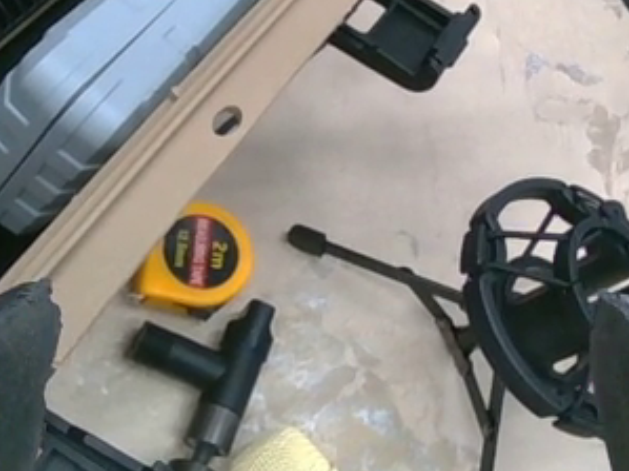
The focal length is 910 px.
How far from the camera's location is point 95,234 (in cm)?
28.7

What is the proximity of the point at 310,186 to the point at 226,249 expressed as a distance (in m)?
0.081

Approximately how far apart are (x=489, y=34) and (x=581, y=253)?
0.366 meters

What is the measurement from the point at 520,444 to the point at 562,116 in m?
0.241

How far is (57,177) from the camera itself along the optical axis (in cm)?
35.2

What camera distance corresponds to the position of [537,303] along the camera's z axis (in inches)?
11.96

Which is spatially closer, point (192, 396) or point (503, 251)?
point (503, 251)

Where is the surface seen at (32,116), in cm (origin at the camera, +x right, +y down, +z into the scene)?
(-10.1, -4.3, 33.0)

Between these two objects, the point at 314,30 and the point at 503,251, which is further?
the point at 314,30

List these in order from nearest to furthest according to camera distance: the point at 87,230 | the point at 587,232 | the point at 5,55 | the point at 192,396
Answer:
the point at 87,230
the point at 587,232
the point at 5,55
the point at 192,396

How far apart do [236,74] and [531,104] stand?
353 millimetres

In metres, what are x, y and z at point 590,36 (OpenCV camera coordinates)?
(0.216, -0.155, 0.683)

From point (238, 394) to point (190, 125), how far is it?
6.92 inches

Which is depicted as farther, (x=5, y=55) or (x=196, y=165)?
(x=5, y=55)

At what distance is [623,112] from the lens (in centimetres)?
66.6

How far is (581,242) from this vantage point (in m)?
0.303

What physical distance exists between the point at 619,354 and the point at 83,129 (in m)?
0.240

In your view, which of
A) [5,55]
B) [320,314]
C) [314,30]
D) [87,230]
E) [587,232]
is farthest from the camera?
[320,314]

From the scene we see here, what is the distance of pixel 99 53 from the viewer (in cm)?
33.0

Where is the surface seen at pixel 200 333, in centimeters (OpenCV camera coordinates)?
(-5.7, 4.9, 47.3)

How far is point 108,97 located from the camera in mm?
326

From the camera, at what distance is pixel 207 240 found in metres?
0.472

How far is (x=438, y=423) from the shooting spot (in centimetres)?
50.9
